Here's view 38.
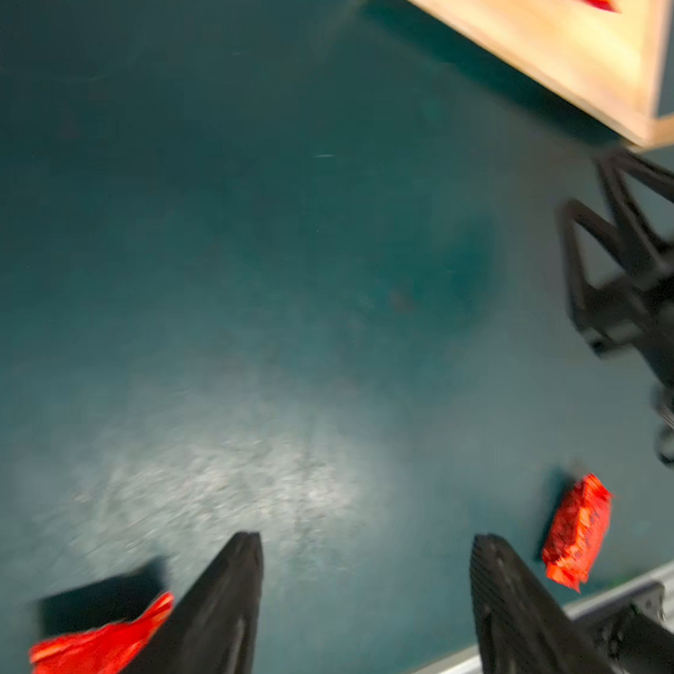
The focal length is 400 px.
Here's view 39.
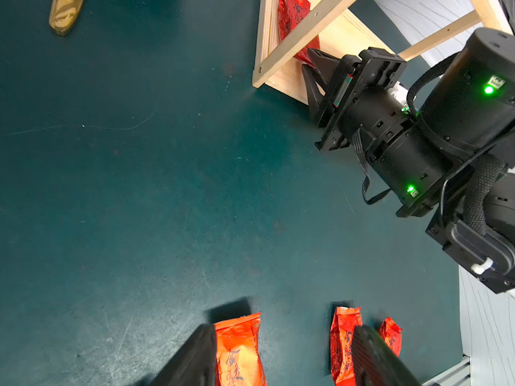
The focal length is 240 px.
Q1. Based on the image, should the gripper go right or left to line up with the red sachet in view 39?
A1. right

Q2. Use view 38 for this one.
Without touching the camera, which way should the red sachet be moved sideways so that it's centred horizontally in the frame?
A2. left

